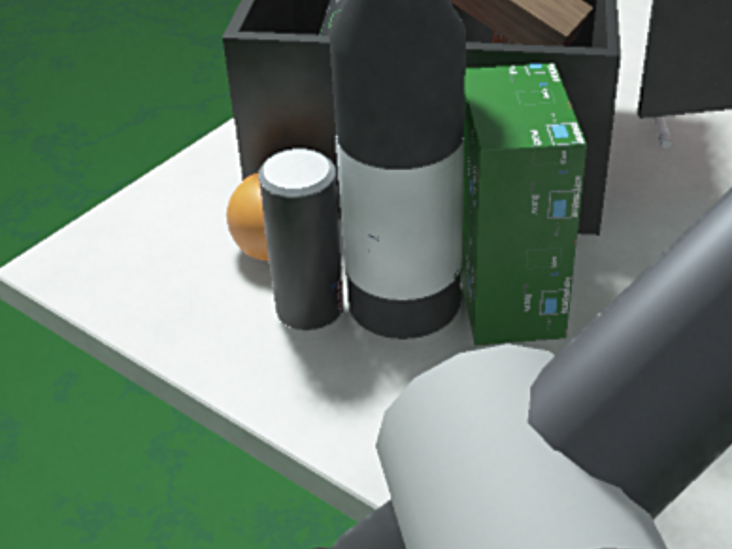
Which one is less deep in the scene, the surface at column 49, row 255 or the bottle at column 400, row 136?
the bottle at column 400, row 136

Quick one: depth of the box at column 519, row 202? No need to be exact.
711 mm

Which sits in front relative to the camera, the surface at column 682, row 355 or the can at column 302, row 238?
the surface at column 682, row 355

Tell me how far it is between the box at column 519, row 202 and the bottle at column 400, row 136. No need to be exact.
93 mm

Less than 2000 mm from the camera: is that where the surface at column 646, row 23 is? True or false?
true

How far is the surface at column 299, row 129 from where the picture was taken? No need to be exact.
862 mm

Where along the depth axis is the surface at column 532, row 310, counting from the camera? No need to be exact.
777 mm

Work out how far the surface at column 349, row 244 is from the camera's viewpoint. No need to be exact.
774 mm

